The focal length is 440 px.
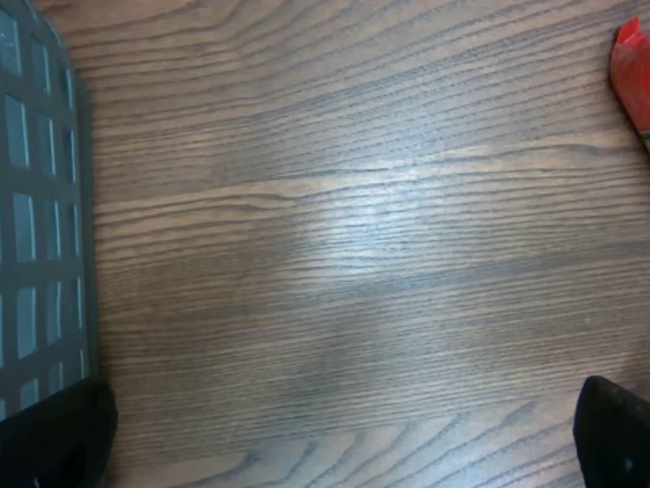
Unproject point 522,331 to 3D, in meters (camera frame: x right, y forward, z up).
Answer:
(0.124, 0.273, -0.055)

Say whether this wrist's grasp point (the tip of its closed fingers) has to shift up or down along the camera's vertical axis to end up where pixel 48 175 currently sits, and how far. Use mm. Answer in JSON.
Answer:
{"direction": "up", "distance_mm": 65}

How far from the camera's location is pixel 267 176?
0.267 metres

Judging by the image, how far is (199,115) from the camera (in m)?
0.265

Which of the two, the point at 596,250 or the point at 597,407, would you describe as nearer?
the point at 597,407

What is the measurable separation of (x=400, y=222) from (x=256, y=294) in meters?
0.098

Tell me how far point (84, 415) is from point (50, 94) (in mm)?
181

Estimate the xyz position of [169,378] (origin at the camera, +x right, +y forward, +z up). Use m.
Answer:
(-0.093, 0.267, -0.081)

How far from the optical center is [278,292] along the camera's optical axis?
0.268 m

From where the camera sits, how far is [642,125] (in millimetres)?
261

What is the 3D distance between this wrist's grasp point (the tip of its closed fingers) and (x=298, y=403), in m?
0.186

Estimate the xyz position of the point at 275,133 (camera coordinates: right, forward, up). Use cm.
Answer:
(-3.0, 26.7, 6.7)

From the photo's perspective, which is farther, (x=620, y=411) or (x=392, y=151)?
(x=392, y=151)

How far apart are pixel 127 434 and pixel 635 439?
0.894 feet

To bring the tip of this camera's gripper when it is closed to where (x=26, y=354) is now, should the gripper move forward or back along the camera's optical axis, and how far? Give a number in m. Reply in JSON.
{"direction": "forward", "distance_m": 0.079}

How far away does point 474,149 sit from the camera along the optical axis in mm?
270

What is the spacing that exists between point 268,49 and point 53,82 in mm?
117

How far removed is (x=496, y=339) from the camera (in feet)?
0.893

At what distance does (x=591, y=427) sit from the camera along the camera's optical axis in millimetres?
81

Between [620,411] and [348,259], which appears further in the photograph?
[348,259]

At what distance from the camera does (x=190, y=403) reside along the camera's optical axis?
267 mm

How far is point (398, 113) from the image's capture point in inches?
10.58

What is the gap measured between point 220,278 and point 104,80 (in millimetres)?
136

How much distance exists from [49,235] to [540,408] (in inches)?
11.55

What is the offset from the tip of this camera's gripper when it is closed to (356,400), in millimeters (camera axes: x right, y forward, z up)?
(18, 175, -62)
